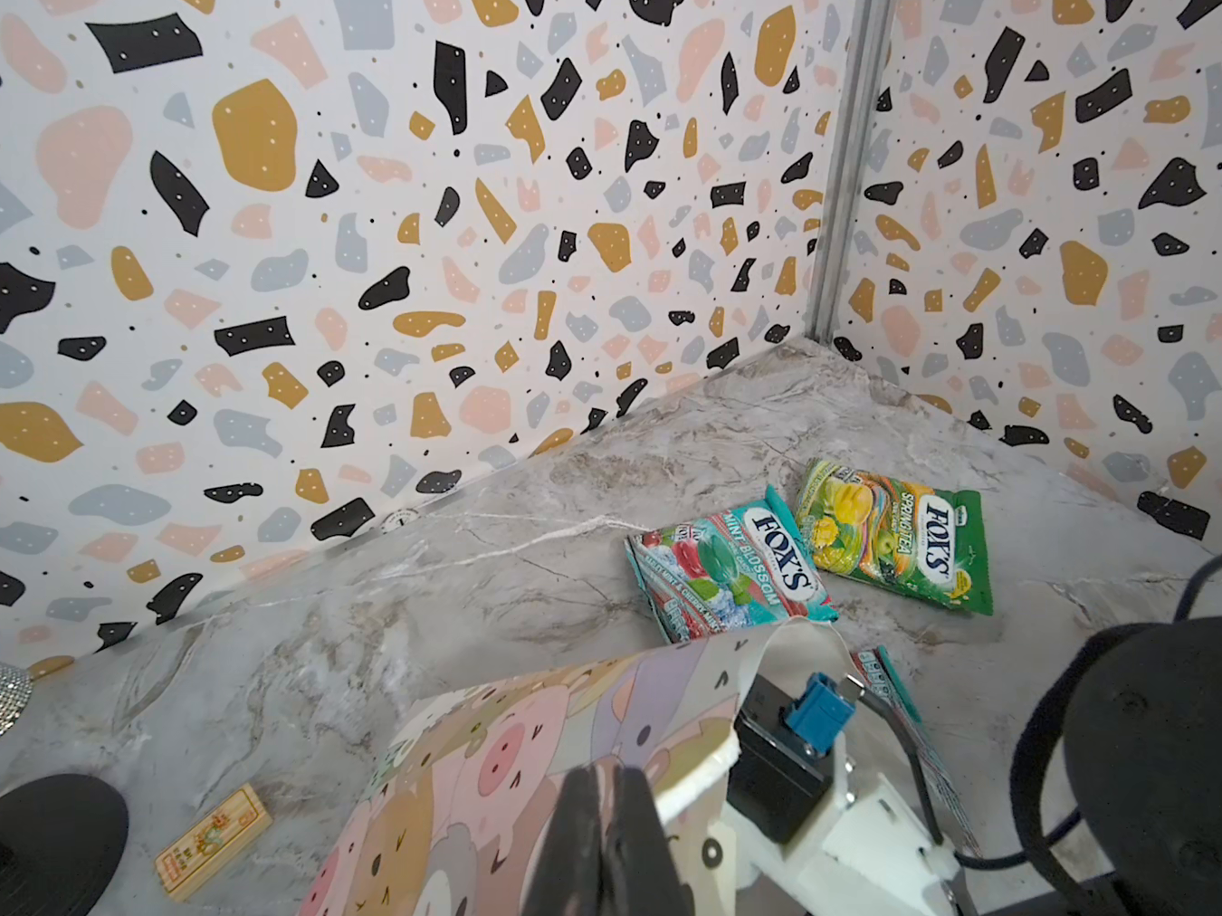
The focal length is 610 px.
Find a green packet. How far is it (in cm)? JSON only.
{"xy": [893, 533], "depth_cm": 52.5}
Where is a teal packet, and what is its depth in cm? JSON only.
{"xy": [725, 571], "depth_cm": 49.4}
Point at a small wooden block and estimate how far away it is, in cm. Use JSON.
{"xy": [230, 827], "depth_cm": 38.8}
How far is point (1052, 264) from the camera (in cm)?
62.0
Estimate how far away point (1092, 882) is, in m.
0.163
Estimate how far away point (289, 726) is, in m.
0.451
